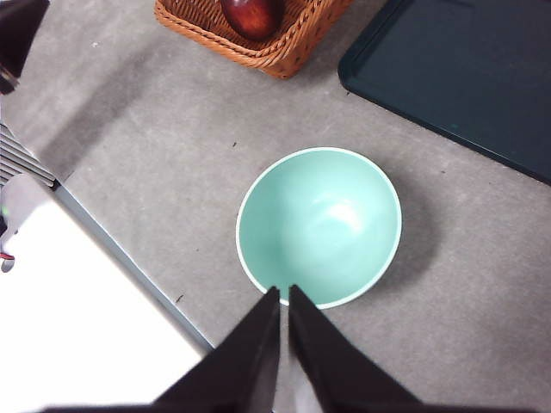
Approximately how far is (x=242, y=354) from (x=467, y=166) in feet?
0.93

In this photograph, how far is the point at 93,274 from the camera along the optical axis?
0.39 metres

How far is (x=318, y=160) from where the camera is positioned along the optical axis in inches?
12.20

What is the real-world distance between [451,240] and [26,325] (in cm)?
41.5

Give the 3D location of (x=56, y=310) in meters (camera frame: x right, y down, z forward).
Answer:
(-0.227, 0.106, 0.392)

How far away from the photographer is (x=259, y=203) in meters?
0.31

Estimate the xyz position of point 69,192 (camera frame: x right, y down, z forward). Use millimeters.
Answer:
(-246, -15, 450)

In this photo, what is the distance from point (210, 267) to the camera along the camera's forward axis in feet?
1.16

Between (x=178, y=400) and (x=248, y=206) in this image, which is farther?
(x=248, y=206)

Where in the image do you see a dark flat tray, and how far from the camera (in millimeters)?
(464,70), 338 millimeters

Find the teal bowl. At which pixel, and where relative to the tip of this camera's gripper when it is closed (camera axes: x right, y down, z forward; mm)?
(318, 226), offset (30, -11, 207)

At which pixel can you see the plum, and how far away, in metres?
(251, 13), 0.388 metres

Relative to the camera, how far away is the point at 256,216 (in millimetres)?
307

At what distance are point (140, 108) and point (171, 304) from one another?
24.1 cm

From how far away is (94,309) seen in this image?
378 millimetres

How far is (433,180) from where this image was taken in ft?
1.03

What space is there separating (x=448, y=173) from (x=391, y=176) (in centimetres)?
4.5

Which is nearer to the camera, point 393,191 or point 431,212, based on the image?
point 393,191

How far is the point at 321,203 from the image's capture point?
33.2cm

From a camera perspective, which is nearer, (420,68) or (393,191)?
(393,191)
